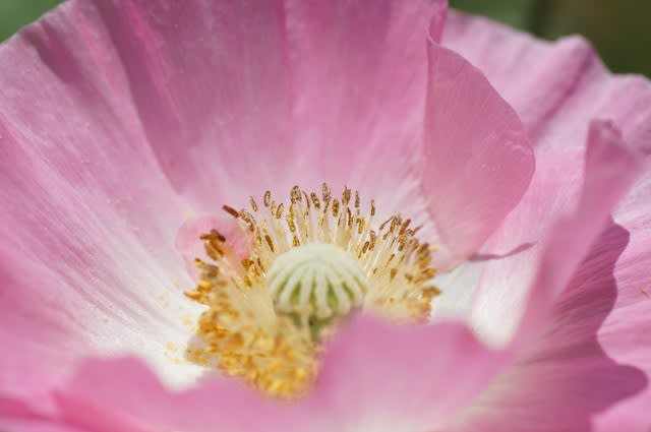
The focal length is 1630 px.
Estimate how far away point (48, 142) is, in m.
0.190
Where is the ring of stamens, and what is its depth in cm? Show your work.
Pixel: (304, 284)
Edge pixels: (188, 349), (418, 229)
Apparent size = √((418 − 188)² + (349 − 229)²) = 259 px
True size ≈ 3.0 cm
Distance = focal length × true size / apparent size = 1630 × 3.0 / 259 = 18.9 cm
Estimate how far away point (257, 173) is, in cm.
20.4
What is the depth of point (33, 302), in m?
0.171
